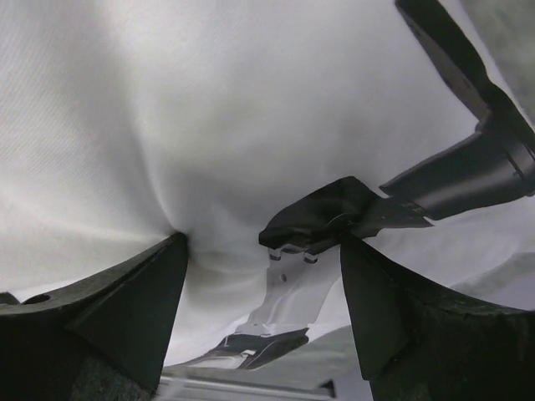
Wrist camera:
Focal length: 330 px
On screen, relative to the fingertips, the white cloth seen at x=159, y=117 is higher.
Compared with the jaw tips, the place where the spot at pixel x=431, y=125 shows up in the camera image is higher.
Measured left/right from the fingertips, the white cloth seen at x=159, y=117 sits 1.1 inches to the left.
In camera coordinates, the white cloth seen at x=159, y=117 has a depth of 3.8 inches.
